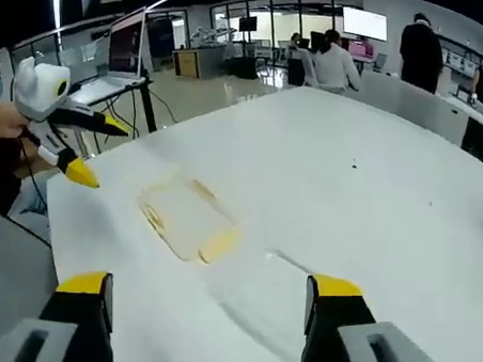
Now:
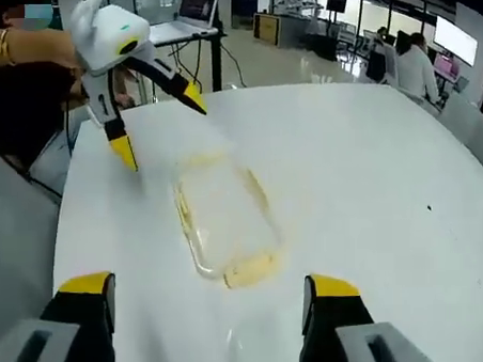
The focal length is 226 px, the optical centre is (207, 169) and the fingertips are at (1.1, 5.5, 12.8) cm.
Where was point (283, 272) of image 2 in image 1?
[245, 244]
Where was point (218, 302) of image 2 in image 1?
[199, 274]
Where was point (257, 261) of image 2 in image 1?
[221, 240]
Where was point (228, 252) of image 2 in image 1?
[197, 240]
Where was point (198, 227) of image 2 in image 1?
[169, 228]
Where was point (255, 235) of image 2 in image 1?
[214, 223]
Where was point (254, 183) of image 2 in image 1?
[201, 187]
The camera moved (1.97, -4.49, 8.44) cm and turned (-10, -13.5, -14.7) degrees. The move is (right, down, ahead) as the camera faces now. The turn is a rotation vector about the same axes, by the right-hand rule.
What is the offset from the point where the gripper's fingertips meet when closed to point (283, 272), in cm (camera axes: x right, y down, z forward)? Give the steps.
Same point in image 1: (245, 244)
Lens distortion: too large to triangulate
Estimated depth ≈ 21.8 cm
Right of the camera ≈ 8.3 cm
Down from the camera ≈ 11.3 cm
Offset = (right, down, depth) - fingertips = (8.3, 11.3, 21.8) - (1.1, 5.5, 12.8) = (7.2, 5.8, 9.0) cm
Between the fingers? no
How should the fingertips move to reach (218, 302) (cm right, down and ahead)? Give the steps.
Same point in image 1: (199, 274)
Lens distortion: too large to triangulate
Estimated depth ≈ 19.9 cm
Right of the camera ≈ 1.1 cm
Down from the camera ≈ 13.4 cm
Offset = (right, down, depth) - fingertips = (1.1, 13.4, 19.9) - (1.1, 5.5, 12.8) = (0.0, 7.9, 7.1) cm
Between the fingers? no
